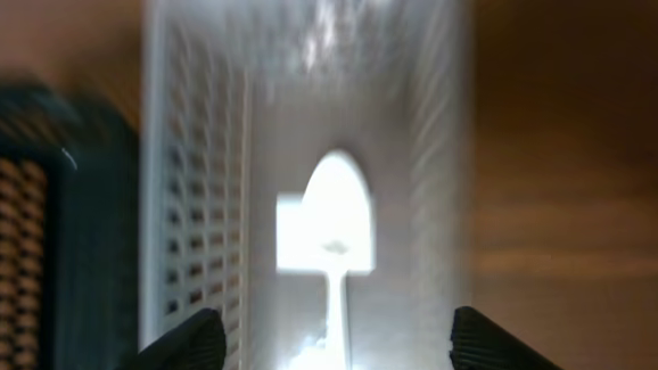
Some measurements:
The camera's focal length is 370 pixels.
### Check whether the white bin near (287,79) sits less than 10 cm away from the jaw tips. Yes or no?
No

